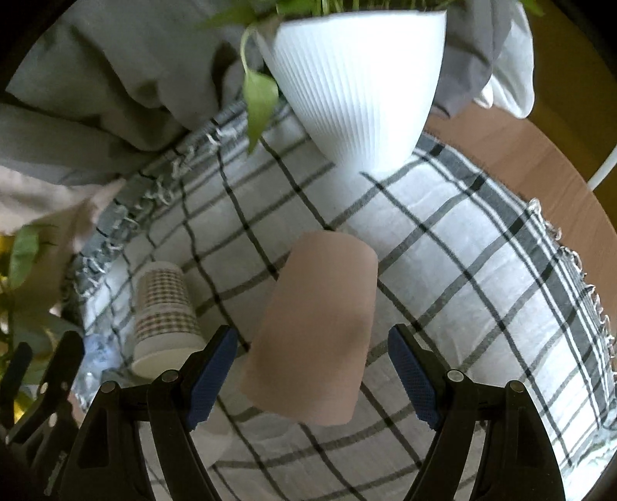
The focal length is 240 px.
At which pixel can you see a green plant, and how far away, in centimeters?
[261, 103], 10.8 centimeters

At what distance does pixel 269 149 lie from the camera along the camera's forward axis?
0.820ft

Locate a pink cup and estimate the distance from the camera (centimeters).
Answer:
(316, 328), 11.4 centimeters

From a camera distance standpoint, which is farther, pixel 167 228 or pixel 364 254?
pixel 167 228

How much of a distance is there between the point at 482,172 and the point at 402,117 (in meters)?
0.10

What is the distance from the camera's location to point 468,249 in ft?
0.55

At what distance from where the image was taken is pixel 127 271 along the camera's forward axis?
0.26m

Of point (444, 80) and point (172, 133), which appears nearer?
point (444, 80)

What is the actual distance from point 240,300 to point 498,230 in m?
0.24

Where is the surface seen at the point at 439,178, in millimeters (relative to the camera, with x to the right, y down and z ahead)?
(119, -81, 190)

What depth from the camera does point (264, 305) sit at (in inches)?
7.73

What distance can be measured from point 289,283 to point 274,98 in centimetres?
10.6

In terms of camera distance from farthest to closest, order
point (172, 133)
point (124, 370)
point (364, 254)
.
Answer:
point (172, 133), point (124, 370), point (364, 254)

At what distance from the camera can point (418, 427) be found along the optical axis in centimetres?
13.6

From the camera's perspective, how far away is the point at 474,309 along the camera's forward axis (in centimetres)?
15.2

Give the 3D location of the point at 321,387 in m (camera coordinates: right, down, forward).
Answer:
(0.005, 0.059, 0.104)

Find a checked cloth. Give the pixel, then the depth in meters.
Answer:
[443, 247], 0.173 meters

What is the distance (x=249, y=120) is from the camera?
0.382 ft

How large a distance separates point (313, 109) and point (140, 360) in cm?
22.3

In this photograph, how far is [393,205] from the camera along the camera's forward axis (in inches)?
7.66
